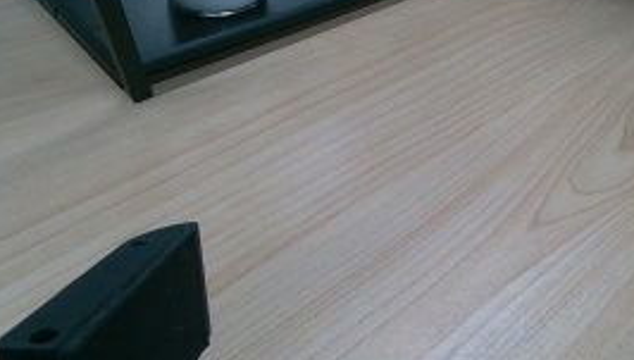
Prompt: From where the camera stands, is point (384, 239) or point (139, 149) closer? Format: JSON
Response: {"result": "point (384, 239)"}

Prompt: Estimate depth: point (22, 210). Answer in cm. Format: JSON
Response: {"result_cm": 21.8}

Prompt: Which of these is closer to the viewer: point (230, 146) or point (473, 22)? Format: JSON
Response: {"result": "point (230, 146)"}

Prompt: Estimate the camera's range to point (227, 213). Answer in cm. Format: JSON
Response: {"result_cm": 21.0}

